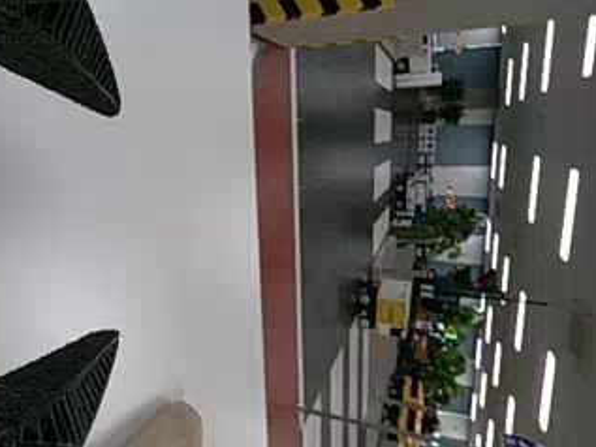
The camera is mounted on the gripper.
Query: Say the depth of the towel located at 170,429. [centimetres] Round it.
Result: Roughly 35 centimetres from the viewpoint.
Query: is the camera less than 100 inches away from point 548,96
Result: No.
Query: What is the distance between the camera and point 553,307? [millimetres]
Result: The camera is 6141 millimetres from point 553,307.
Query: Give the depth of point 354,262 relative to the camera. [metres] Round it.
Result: About 5.44 metres.
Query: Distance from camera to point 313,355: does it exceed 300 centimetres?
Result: Yes.
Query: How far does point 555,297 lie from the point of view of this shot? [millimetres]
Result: 6036 millimetres, roughly.
